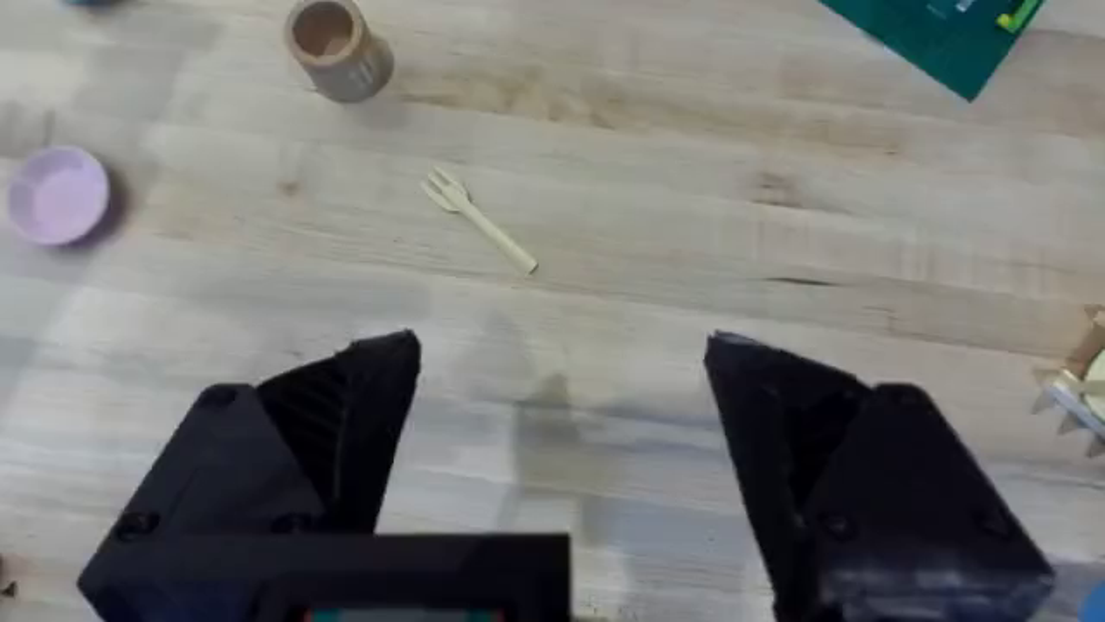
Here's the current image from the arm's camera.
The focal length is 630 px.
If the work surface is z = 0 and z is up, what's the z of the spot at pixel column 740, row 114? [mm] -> It's 0 millimeters up.
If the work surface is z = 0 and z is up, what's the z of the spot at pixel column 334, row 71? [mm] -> It's 47 millimeters up.
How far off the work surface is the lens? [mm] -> It's 480 millimeters up.
